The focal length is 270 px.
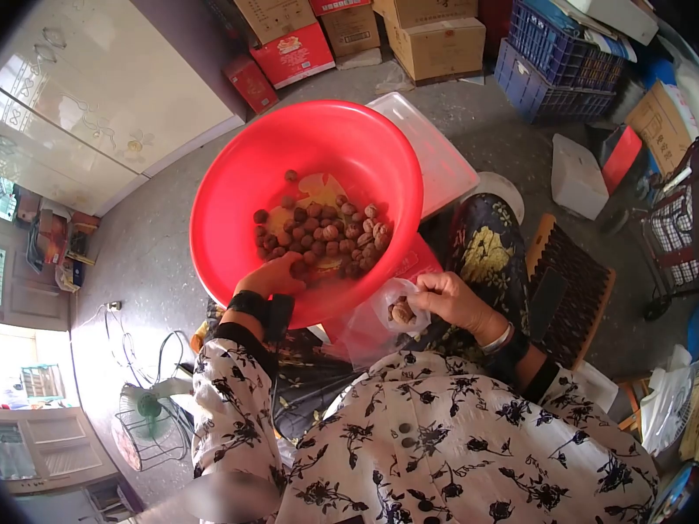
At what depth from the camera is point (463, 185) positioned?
0.57 metres

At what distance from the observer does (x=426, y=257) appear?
0.55 metres

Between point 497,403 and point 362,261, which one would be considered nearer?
point 497,403

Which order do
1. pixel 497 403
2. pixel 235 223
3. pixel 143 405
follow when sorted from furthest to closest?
pixel 143 405
pixel 235 223
pixel 497 403

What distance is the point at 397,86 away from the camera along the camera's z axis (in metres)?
1.07

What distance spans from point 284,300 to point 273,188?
36.5cm

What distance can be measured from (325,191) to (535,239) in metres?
0.52

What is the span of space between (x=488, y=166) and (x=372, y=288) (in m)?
0.81

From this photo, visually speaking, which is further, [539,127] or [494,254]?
[539,127]

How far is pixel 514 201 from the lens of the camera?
28.43 inches

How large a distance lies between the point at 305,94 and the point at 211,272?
112.5 cm

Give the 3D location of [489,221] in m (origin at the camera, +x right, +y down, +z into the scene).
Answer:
(0.236, -0.069, 0.407)

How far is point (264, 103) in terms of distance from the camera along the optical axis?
118.1 centimetres

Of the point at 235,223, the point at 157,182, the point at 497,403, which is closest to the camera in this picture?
the point at 497,403

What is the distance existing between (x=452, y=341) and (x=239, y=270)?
0.45 m

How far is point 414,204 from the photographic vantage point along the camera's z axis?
418 millimetres

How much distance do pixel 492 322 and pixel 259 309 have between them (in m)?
0.34

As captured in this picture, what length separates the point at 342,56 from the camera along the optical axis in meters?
1.12

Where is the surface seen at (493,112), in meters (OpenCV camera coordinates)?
(0.647, -0.679, 0.947)

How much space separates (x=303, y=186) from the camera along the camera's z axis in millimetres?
663

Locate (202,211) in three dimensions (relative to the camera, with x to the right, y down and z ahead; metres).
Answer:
(-0.333, -0.116, 0.538)

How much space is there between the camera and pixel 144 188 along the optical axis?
53.96 inches
